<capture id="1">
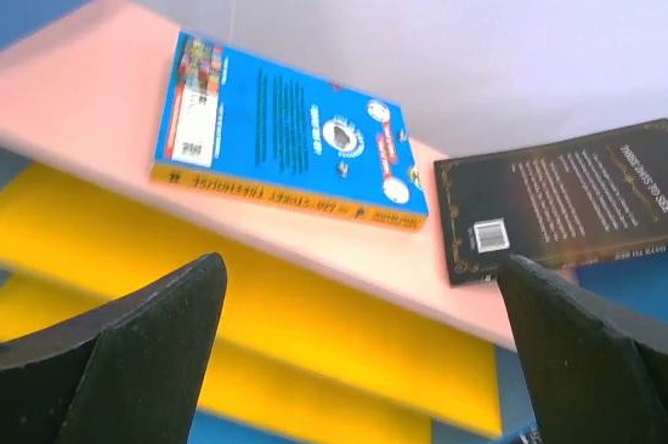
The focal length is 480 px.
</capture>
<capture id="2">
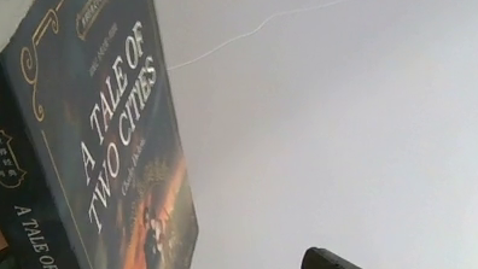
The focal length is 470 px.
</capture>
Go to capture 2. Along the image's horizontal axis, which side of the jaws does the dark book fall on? left
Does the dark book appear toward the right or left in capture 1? right
